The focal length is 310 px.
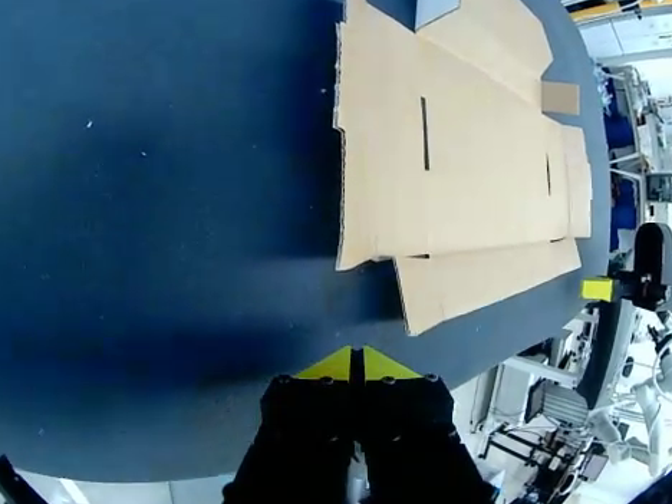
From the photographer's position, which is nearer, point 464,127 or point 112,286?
point 112,286

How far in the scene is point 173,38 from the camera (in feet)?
0.29

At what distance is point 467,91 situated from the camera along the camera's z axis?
17.2 cm

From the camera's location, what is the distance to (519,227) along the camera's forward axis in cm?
21.3

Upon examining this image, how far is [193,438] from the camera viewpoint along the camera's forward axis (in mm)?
106

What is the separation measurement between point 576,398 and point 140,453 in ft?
6.79

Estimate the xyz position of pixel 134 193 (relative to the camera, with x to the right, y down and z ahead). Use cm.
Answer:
(-7.4, -2.0, 9.1)

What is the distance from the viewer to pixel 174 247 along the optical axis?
0.10m

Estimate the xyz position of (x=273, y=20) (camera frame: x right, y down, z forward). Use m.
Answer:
(-0.031, -0.105, 0.107)

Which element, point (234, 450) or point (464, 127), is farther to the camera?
point (464, 127)

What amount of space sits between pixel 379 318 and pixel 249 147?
0.10 m

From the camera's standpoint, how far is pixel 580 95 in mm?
344

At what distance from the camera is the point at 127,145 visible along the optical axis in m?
0.09

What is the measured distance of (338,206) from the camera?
134 millimetres

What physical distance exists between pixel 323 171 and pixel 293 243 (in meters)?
0.03

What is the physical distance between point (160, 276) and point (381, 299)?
10.2cm

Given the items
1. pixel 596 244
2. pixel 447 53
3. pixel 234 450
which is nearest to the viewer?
pixel 234 450

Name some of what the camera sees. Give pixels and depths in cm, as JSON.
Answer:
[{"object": "box", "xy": [455, 144], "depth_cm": 16.7}]
